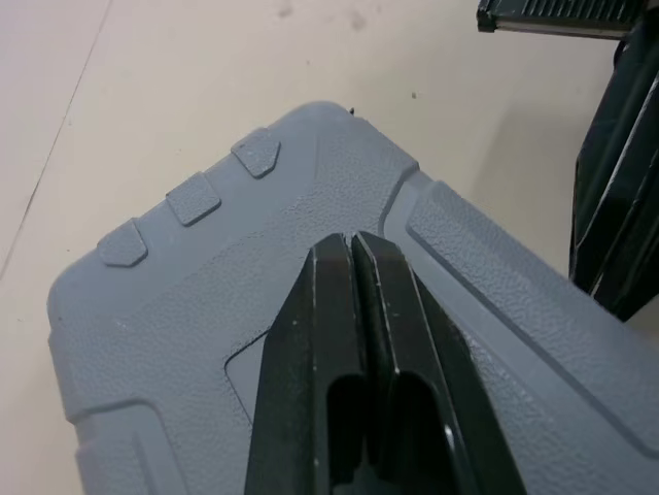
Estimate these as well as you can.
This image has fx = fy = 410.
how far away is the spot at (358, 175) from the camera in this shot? 11.2 centimeters
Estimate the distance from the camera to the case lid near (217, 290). 10.7 centimeters
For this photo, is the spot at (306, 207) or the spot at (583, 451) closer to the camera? the spot at (583, 451)
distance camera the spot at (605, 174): 9.3 centimeters
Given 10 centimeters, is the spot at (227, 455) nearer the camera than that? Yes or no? yes
